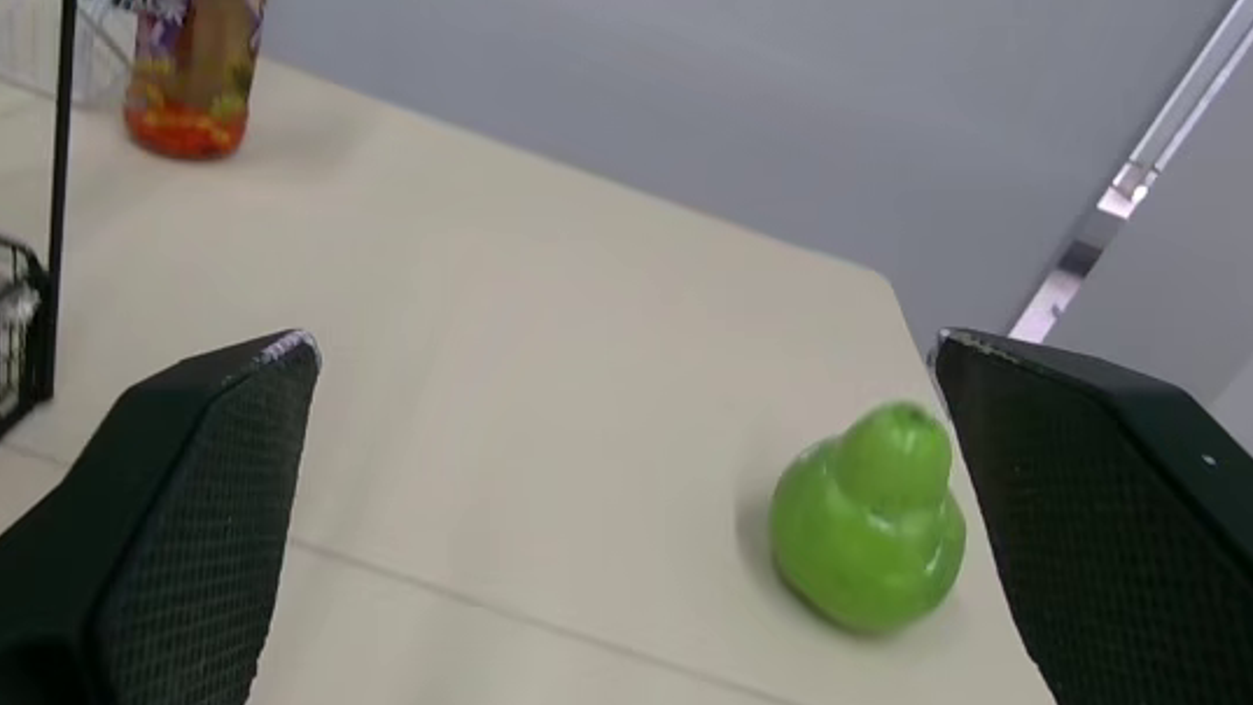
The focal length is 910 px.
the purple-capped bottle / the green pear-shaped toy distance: 14.7 inches.
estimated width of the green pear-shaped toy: 2.7 inches.
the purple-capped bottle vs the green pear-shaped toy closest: The green pear-shaped toy.
